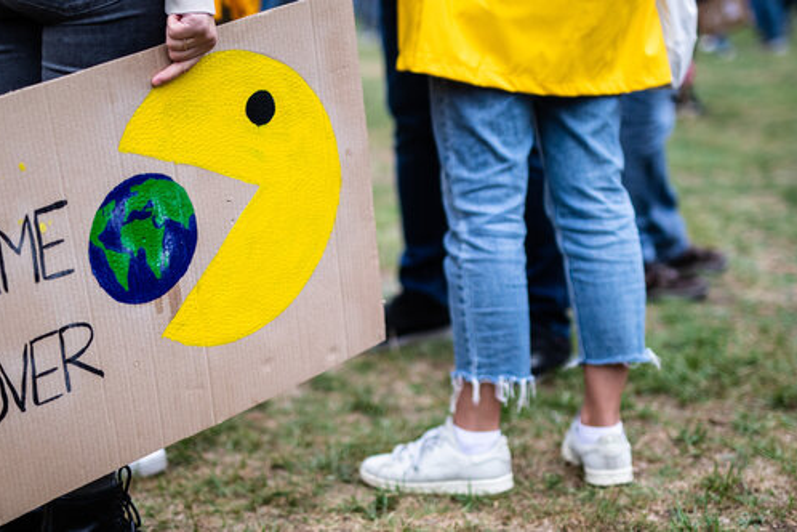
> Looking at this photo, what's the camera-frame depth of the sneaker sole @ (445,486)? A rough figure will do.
2.21 m
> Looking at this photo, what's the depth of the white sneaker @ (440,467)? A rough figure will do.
2.21 m
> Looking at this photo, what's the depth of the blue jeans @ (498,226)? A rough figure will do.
2.15 m
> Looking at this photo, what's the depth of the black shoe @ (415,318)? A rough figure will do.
2.92 m
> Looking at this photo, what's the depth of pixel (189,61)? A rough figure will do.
1.86 m
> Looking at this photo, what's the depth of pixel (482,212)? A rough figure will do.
2.14 m
